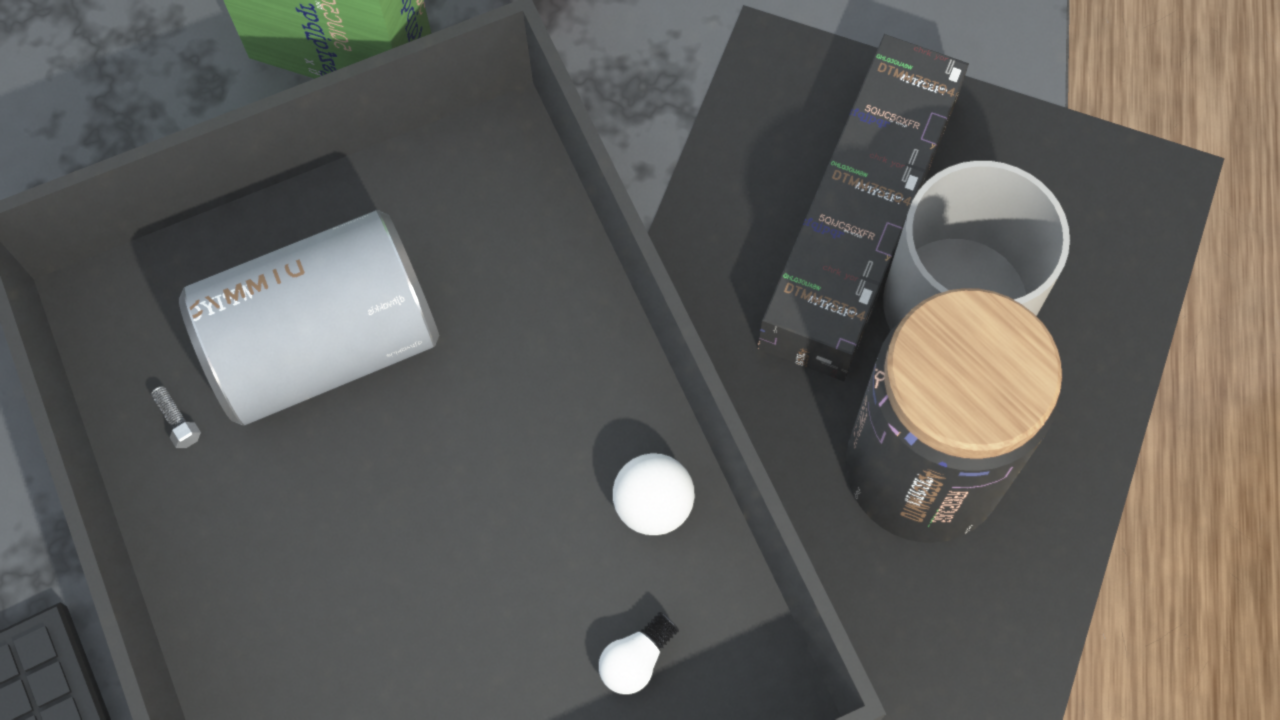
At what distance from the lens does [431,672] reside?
79.8 centimetres

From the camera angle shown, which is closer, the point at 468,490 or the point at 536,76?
the point at 468,490

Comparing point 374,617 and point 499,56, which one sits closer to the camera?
point 374,617

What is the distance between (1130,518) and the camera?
149.5 centimetres

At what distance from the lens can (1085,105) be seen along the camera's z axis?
64.78 inches

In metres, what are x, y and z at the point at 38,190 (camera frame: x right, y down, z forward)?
(-0.296, -0.083, 0.813)

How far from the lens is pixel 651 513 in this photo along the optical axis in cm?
79.0

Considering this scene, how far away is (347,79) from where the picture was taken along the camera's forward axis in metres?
0.834

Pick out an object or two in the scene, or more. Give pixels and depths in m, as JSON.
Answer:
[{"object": "box", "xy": [861, 208], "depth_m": 0.842}, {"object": "can", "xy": [308, 318], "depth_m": 0.788}]

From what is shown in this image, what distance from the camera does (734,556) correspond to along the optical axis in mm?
817

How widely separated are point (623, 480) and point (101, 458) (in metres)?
0.269

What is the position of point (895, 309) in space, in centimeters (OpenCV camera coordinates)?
(13.0, -2.6, 83.9)

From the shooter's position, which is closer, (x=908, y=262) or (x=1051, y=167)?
(x=908, y=262)

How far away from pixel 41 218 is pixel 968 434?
0.469m

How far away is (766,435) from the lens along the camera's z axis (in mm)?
842

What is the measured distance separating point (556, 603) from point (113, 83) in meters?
0.388

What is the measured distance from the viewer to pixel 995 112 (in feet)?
2.974

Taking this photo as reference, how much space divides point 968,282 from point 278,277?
1.159 ft
